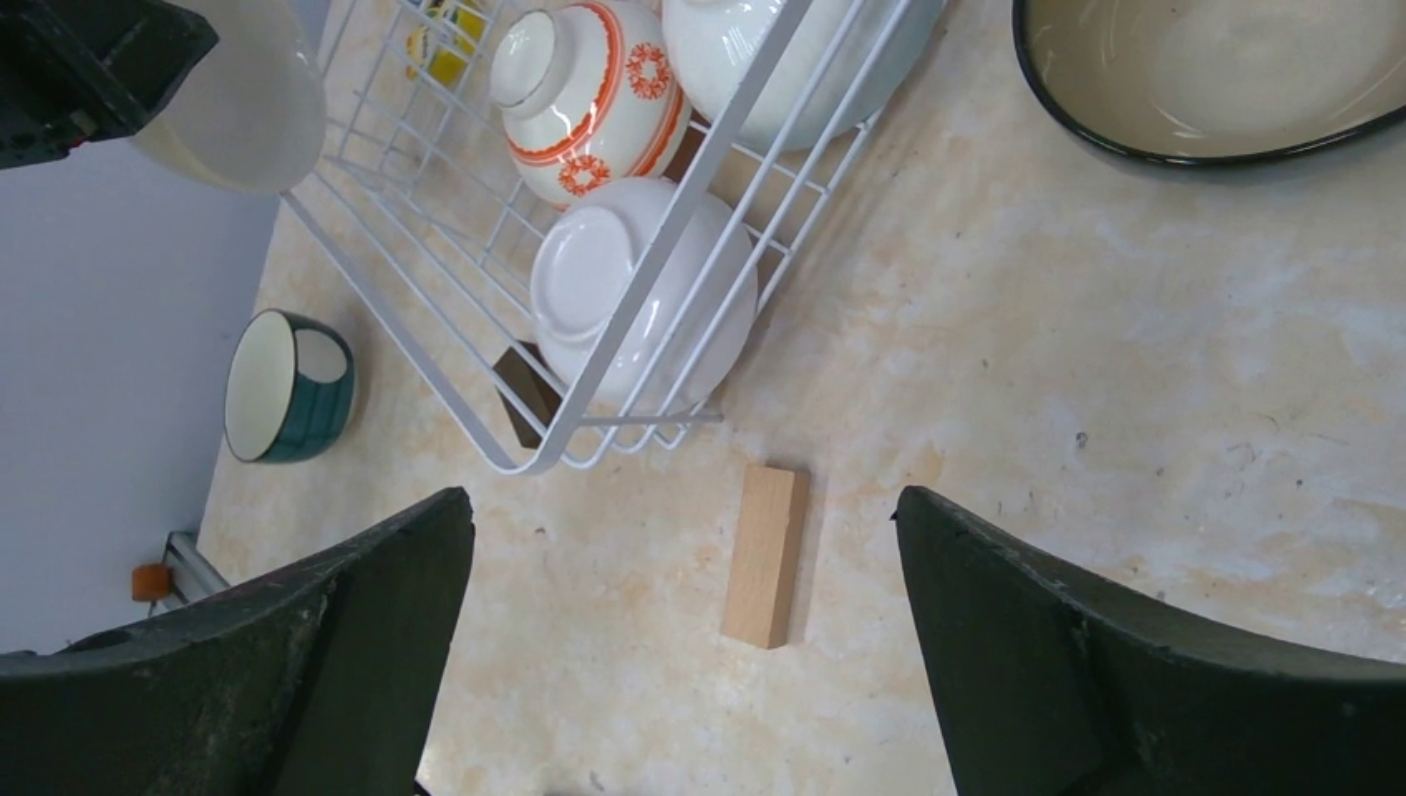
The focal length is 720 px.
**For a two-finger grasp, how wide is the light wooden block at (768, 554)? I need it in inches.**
about 1.1 in

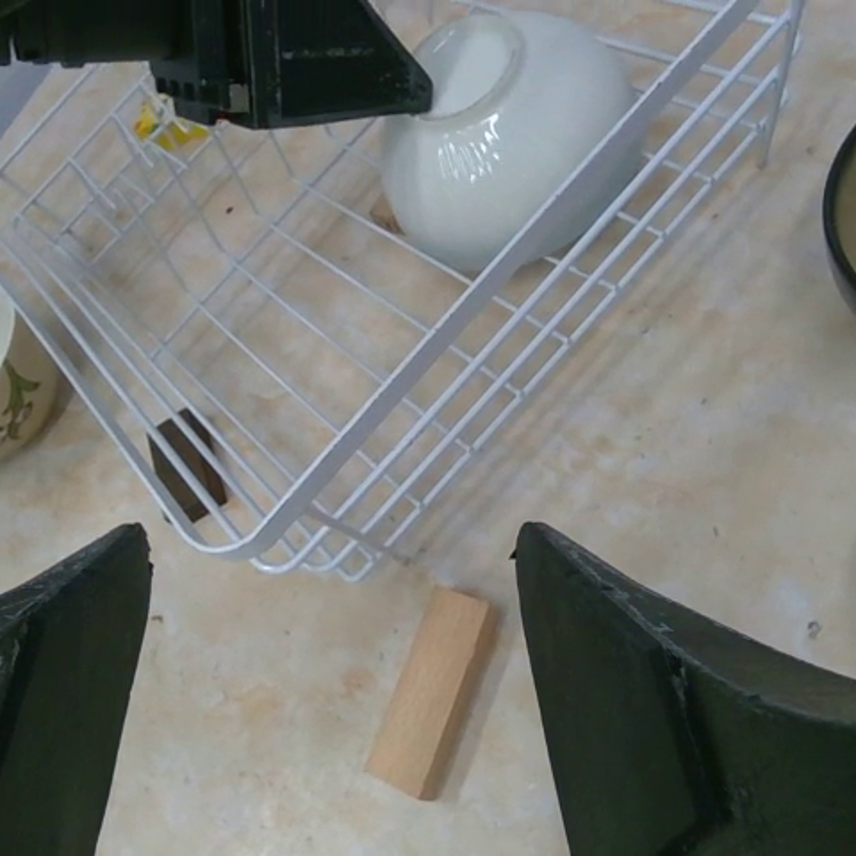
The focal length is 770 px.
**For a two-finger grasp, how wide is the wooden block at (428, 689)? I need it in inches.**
about 1.1 in

